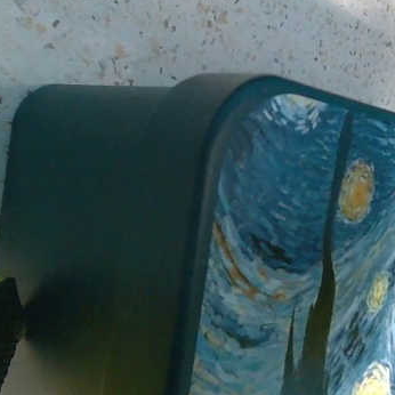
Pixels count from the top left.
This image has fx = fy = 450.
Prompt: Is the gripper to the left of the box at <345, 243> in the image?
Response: Yes

